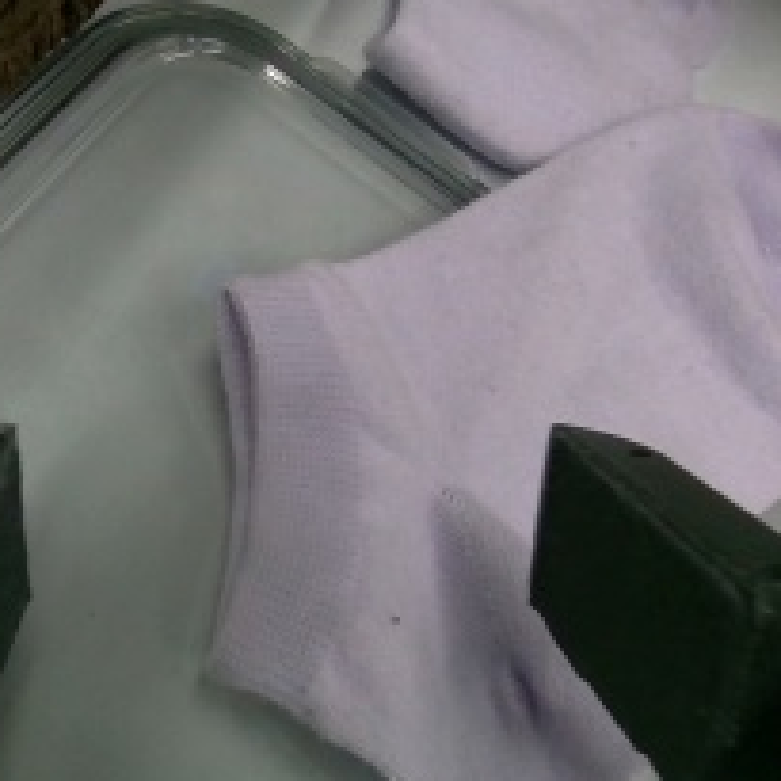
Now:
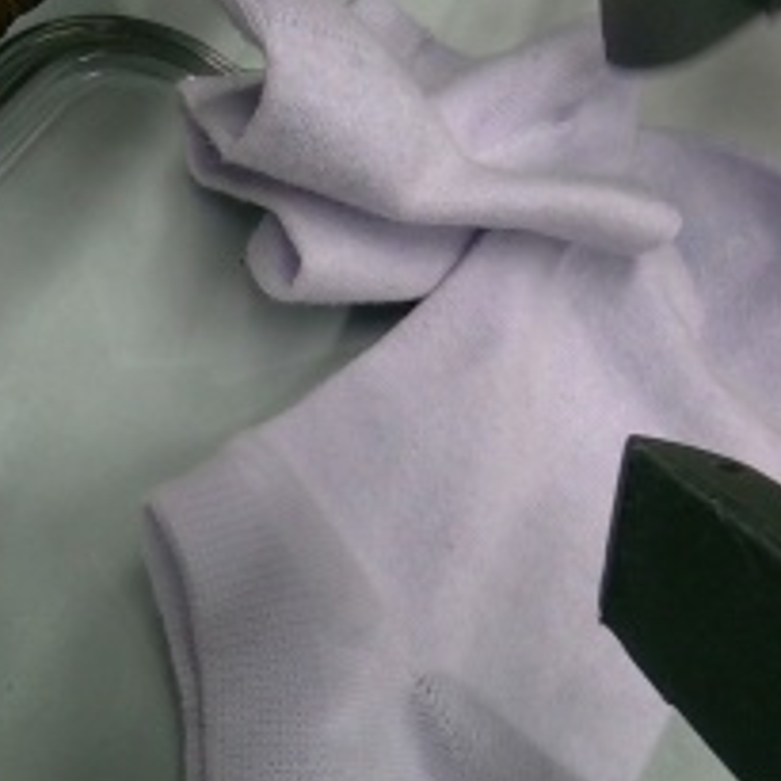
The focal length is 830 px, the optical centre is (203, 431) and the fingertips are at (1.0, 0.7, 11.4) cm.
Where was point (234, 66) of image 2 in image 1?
[304, 55]
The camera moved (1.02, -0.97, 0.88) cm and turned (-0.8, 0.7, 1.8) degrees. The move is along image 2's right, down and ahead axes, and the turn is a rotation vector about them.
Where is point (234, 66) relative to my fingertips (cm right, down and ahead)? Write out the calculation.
Same point in image 1: (304, 55)
Lens distortion: small
With the camera's turn undone = (304, 55) rotated by (0.8, -0.7, -1.8) degrees = (282, 39)
Parallax in x = 282 - 234 = 48 px
Pixels from centre = 282 - 203 = 79 px
Depth = (focal length · move right - pixels from centre · move ahead) / parallax = (830 · 1.02 - 79 · 0.88) / 48 = (846.6 - 69.52) / 48 = 777.08 / 48 = 16.2 cm
Right of the camera = (x - centre x) · depth / focal length = (234 - 203) · 16.2 / 830 = 0.6 cm
Down from the camera = (y - centre y) · depth / focal length = (66 - 431) · 16.2 / 830 = -7.1 cm
Offset = (right, down, depth) - fingertips = (0.6, -7.1, 16.2) - (1.0, 0.7, 11.4) = (-0.4, -7.8, 4.8) cm
Is that point where the fingertips would close? no
